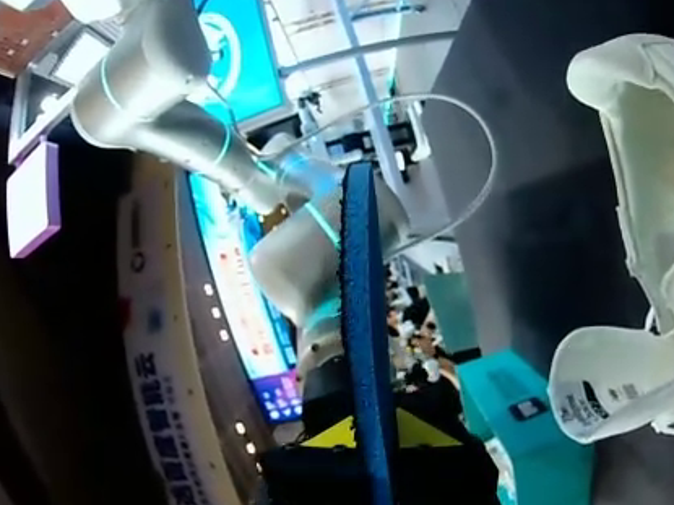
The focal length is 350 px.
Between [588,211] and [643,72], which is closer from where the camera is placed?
[643,72]

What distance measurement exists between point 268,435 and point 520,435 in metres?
7.749

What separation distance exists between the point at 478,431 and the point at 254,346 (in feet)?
21.590

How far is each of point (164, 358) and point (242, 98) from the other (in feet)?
16.935

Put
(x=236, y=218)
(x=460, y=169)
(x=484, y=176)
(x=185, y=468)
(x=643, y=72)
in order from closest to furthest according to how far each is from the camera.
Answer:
(x=643, y=72) < (x=484, y=176) < (x=460, y=169) < (x=185, y=468) < (x=236, y=218)

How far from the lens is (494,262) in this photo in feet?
2.229

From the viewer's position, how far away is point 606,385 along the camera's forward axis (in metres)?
0.120

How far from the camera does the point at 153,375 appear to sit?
203.09 inches

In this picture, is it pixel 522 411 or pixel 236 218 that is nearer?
pixel 522 411

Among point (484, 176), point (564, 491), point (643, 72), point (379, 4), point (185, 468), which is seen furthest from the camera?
point (185, 468)

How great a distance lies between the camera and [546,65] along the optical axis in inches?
11.35

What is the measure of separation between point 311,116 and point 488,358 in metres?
2.882

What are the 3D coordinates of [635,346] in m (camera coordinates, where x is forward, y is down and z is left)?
(0.123, 0.047, -0.153)

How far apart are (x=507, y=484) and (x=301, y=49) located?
167.11 inches

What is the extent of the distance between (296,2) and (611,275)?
3.563m

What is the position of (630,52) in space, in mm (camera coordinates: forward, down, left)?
(91, -96, -125)

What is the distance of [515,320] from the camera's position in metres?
0.622

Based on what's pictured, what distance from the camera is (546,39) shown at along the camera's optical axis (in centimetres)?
26.6

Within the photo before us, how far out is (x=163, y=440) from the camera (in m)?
4.765

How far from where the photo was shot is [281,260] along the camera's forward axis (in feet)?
1.121

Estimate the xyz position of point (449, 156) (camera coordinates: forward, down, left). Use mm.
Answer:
(804, -244, -273)

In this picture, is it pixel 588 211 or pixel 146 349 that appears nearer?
pixel 588 211

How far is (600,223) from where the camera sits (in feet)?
0.930
